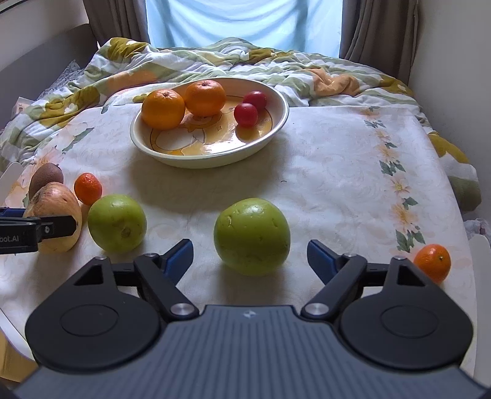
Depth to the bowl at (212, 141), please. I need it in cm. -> 26.0 cm
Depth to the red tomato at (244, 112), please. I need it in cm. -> 26.3 cm
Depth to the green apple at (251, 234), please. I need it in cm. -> 13.6 cm
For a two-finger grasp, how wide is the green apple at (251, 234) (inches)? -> 1.9 in
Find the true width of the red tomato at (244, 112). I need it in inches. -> 1.1 in
